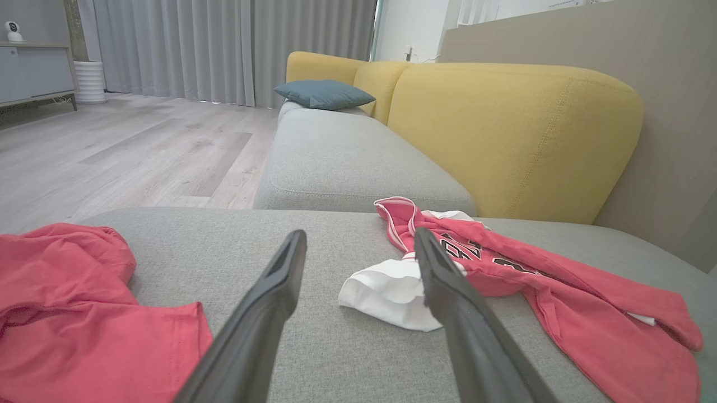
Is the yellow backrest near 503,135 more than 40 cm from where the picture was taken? yes
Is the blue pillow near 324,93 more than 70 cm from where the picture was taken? yes
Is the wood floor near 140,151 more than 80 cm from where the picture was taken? yes
